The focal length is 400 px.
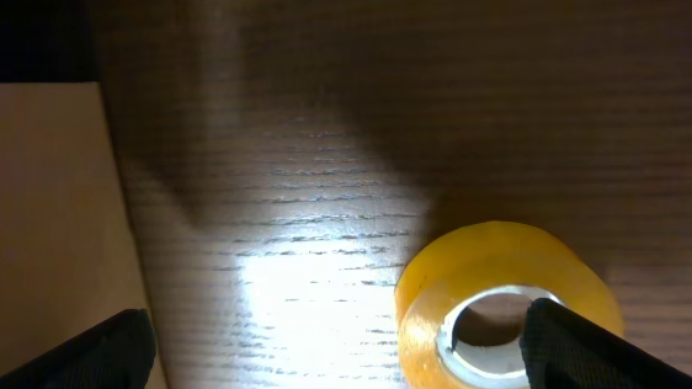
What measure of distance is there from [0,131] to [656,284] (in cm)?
16.8

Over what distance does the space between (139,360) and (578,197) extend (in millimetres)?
120

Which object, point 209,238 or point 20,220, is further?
point 209,238

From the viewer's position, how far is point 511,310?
122mm

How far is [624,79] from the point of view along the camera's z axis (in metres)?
0.101

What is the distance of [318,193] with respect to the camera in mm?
114

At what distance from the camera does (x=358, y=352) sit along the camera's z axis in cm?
13.0

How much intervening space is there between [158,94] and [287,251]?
0.058m

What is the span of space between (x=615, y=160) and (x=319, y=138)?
0.078 meters

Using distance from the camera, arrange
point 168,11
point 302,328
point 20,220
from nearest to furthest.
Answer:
point 20,220
point 168,11
point 302,328

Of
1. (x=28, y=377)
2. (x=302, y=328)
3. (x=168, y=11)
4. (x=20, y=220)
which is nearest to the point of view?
(x=28, y=377)

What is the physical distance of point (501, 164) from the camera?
109mm

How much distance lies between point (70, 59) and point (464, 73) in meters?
0.107

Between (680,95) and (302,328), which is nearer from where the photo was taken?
(680,95)

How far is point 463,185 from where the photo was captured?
111 millimetres

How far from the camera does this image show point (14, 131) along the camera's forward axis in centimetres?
8.1

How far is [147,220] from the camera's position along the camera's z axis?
120 millimetres

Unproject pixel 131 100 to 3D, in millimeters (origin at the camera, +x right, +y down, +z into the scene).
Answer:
(-61, -27, 110)

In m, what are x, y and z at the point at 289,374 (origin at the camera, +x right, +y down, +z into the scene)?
(-0.019, 0.061, 0.134)

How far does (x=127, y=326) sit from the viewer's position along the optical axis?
3.33 inches

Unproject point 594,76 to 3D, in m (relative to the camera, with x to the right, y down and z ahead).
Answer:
(0.061, -0.029, 0.102)

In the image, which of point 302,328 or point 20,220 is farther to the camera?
point 302,328

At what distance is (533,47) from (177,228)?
111 millimetres
